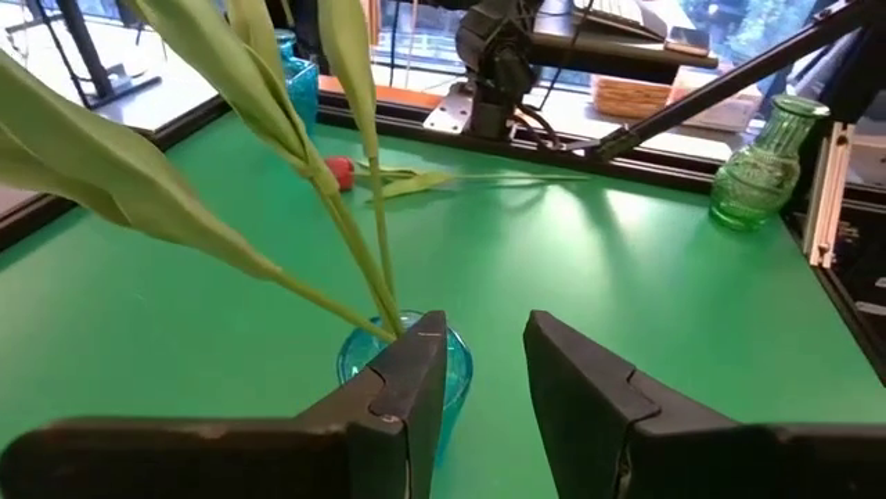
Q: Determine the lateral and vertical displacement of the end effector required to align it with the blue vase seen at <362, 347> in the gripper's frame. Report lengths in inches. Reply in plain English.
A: Aligning the claw with the blue vase seen at <362, 347> in gripper coordinates takes 2.1 in to the left and 2.7 in down.
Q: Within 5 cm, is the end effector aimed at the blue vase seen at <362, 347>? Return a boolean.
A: False
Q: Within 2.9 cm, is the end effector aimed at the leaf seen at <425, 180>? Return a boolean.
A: False
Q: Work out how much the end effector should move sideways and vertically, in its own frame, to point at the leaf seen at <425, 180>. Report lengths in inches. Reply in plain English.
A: To center the leaf seen at <425, 180> on the tool axis, the gripper moves 1.4 in to the left and 1.6 in down.
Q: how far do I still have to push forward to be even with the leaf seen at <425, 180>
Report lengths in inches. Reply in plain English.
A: In the gripper's forward direction, the gap from the tips to the leaf seen at <425, 180> measures 16.0 in.
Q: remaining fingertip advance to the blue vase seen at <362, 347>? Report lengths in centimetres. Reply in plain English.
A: The approach-axis offset between the TCP and the blue vase seen at <362, 347> is 10.5 cm.
